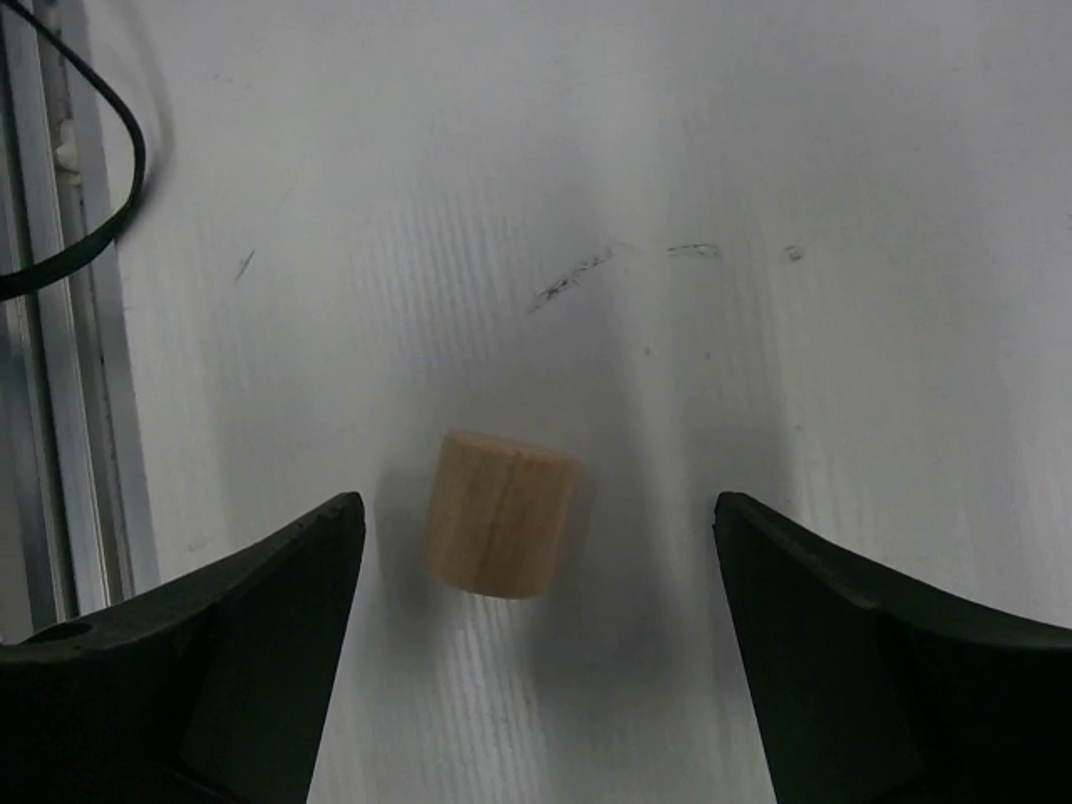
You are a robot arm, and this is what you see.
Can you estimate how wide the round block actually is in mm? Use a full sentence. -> The span of the round block from edge to edge is 30 mm.
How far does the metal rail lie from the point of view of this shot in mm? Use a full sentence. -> Looking through the camera, the metal rail is about 170 mm away.
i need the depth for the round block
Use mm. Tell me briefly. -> The camera depth at the round block is 137 mm.
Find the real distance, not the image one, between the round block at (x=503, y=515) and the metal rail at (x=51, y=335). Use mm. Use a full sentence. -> The metal rail lies at a distance from the round block of about 132 mm.
